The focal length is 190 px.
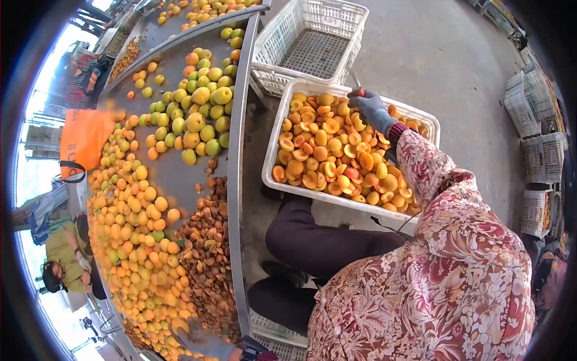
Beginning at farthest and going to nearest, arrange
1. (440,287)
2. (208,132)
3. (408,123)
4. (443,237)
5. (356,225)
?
(356,225), (408,123), (208,132), (443,237), (440,287)

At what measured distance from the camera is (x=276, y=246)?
0.389 meters

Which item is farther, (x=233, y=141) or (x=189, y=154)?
(x=189, y=154)

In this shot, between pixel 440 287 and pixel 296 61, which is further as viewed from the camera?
pixel 296 61

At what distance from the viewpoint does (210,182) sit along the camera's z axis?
15.78 inches

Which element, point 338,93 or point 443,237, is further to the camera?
point 338,93

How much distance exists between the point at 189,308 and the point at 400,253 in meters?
0.574

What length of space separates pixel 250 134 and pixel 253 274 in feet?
2.166

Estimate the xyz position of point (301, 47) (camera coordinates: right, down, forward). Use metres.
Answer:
(0.029, -0.736, 0.735)

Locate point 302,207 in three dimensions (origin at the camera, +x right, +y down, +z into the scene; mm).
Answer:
(18, 41, 489)

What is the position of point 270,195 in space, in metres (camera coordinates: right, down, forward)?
(-0.102, 0.013, 0.754)

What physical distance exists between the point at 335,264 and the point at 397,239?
14.8cm

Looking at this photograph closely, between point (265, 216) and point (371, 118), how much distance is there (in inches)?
22.66

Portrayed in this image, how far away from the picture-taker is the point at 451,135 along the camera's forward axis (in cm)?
66.1

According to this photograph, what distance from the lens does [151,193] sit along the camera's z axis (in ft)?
1.436

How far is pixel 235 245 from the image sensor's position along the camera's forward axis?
0.359 meters

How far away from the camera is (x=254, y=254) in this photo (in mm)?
806

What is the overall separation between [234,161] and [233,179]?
3.5cm

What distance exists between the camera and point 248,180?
789mm

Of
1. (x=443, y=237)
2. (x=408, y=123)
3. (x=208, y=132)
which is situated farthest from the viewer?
(x=408, y=123)

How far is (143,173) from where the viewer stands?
1.411ft

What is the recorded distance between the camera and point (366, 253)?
1.152ft

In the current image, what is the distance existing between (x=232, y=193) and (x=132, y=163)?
0.436 m
